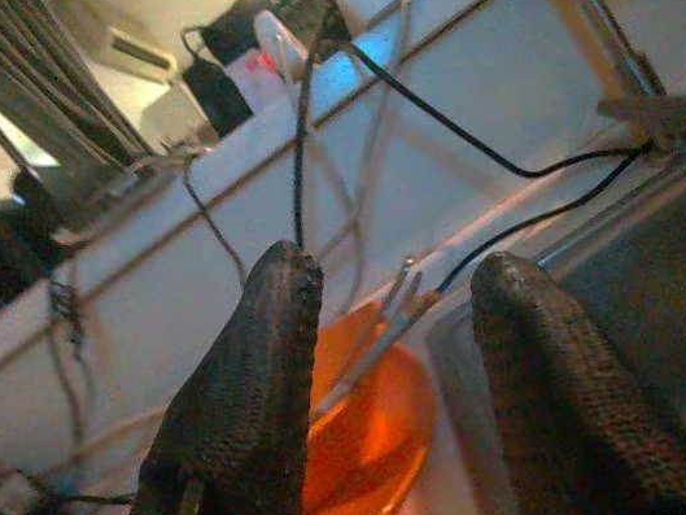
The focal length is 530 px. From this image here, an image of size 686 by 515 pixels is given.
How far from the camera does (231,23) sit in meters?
0.505

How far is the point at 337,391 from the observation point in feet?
1.015

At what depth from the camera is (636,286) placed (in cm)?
40.0

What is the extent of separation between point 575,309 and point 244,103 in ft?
1.627

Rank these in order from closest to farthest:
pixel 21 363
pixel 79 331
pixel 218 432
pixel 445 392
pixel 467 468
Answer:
pixel 218 432
pixel 467 468
pixel 445 392
pixel 79 331
pixel 21 363

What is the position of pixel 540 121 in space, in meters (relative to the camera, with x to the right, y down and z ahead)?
(0.182, -0.125, 0.473)

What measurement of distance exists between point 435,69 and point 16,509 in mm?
574

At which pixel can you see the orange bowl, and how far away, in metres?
[370, 436], 0.344 metres

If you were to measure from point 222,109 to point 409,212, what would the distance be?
21.8 centimetres

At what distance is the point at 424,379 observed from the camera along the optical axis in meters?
0.375

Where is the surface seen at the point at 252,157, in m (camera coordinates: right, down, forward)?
(-0.082, -0.090, 0.471)

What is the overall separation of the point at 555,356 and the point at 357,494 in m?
0.273

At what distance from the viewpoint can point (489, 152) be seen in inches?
15.93

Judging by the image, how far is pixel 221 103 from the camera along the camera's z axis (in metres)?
0.530

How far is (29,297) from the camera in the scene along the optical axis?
0.508 meters

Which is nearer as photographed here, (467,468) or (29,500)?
(467,468)

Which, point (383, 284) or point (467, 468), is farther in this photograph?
point (383, 284)

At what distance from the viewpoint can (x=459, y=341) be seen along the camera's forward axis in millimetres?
403
